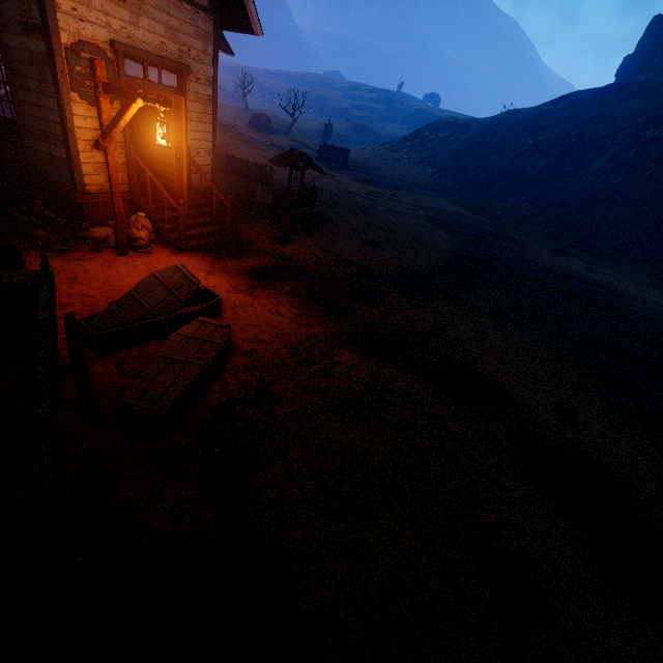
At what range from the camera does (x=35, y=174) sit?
737 centimetres

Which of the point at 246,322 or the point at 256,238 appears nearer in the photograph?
the point at 246,322

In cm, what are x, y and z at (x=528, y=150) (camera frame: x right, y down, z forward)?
(2067, -1893, 3472)

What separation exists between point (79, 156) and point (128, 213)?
5.45 ft

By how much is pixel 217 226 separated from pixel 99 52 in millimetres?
3959

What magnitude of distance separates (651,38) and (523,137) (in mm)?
22563

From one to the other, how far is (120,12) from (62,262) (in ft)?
16.4

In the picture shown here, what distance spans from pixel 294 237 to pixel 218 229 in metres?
2.55

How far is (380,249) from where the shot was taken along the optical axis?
11734 mm

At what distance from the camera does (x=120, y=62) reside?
263 inches

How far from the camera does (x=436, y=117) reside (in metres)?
72.8

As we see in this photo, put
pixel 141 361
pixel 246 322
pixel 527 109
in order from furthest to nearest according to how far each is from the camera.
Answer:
pixel 527 109 → pixel 246 322 → pixel 141 361

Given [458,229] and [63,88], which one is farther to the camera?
[458,229]

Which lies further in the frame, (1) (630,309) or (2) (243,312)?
(1) (630,309)

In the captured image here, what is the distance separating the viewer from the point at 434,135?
153 feet

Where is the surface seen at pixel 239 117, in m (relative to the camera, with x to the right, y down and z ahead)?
(-14.52, -33.88, 52.50)

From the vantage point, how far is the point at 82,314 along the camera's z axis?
204 inches

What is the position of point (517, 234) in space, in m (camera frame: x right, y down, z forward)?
(11.60, -6.04, 20.69)

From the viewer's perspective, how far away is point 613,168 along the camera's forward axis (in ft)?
82.1

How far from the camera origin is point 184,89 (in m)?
8.12

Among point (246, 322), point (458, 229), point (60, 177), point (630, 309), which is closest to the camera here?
point (246, 322)

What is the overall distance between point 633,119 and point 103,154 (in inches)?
1669

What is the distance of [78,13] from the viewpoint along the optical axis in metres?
5.92
